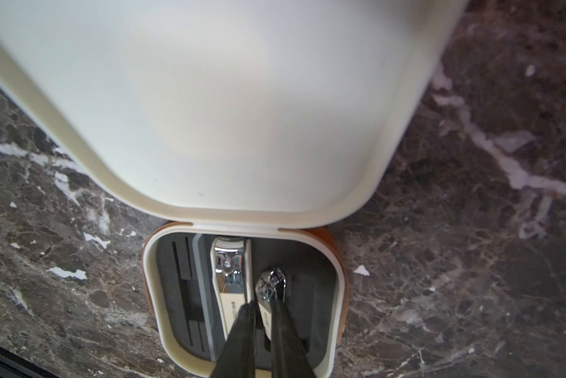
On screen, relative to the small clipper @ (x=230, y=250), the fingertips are lower.
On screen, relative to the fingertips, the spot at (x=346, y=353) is lower.
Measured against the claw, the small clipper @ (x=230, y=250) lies left.
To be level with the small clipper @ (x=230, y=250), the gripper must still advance 2.0 cm.
